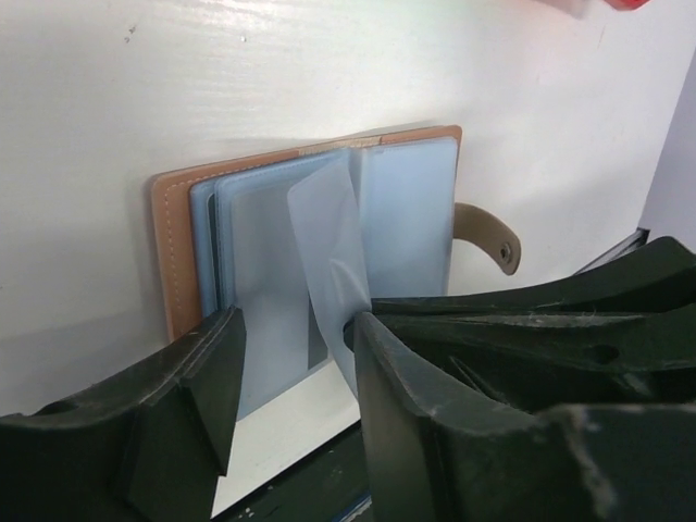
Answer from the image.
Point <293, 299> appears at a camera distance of 18.0 centimeters.
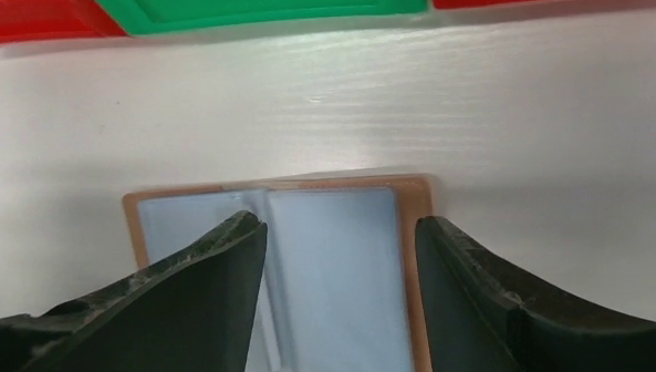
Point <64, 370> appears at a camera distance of 5.1 centimeters.
